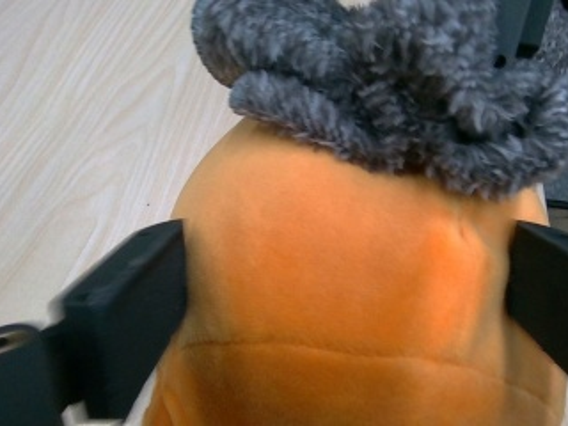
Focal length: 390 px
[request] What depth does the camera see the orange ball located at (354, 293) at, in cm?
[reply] 7.7 centimetres
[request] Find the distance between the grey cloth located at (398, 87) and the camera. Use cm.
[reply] 8.0 centimetres
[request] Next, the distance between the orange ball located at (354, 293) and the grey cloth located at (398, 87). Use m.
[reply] 0.044 metres
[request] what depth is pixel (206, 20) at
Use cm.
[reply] 9.9 centimetres
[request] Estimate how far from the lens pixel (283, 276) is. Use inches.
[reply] 3.1 inches
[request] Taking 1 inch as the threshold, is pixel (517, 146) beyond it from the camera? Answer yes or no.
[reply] Yes
